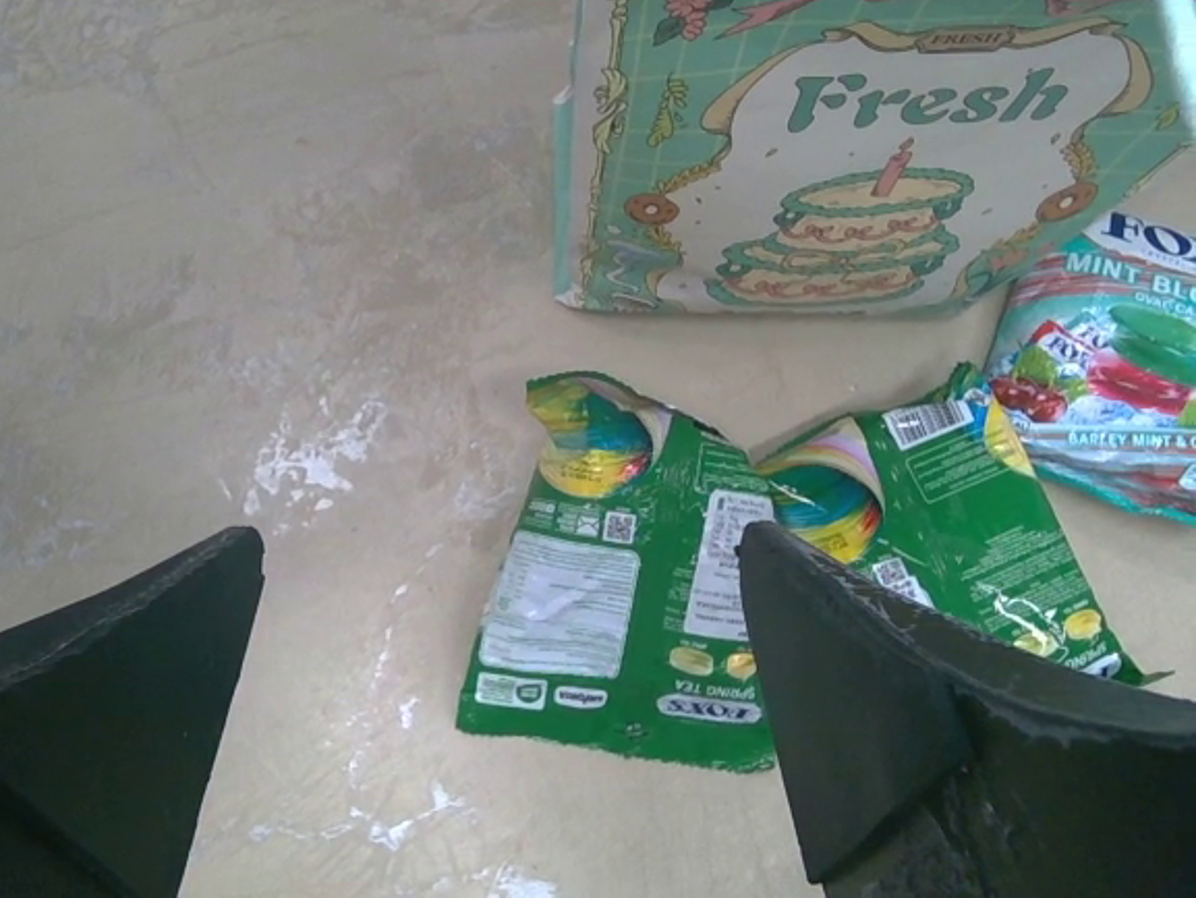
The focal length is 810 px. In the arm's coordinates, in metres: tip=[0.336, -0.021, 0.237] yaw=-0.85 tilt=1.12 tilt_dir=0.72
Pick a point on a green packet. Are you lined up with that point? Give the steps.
Green packet: at (612, 639)
Spot straight below the gripper: (514, 599)
Error right in the image: about 0.041 m
Error up in the image: about -0.016 m
Image right, in the arm's axes = (cos(yaw), sin(yaw)) = (cos(-0.85), sin(-0.85)) = (0.660, -0.751)
Image up, in the arm's axes = (-sin(yaw), cos(yaw)) = (0.751, 0.660)
Move = error right * image right + error up * image up = 0.041 * (0.660, -0.751) + (-0.016) * (0.751, 0.660) = (0.015, -0.041) m
Goal = tip + move = (0.336, -0.021) + (0.015, -0.041) = (0.351, -0.062) m
Distance to move = sqrt(0.015^2 + (-0.041)^2) = 0.044 m
Lined up (within 0.02 m)? 0.044 >= 0.02, so no
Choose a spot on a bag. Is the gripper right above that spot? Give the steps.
Bag: at (852, 108)
Spot straight below the gripper: (514, 599)
Error right in the image: about 0.099 m
Error up in the image: about 0.130 m
Image right, in the arm's axes = (cos(yaw), sin(yaw)) = (cos(-0.85), sin(-0.85)) = (0.660, -0.751)
Image up, in the arm's axes = (-sin(yaw), cos(yaw)) = (0.751, 0.660)
Move = error right * image right + error up * image up = 0.099 * (0.660, -0.751) + 0.130 * (0.751, 0.660) = (0.163, 0.011) m
Goal = tip + move = (0.336, -0.021) + (0.163, 0.011) = (0.499, -0.010) m
Distance to move = sqrt(0.163^2 + 0.011^2) = 0.163 m
Lined up (within 0.02 m)? 0.163 >= 0.02, so no
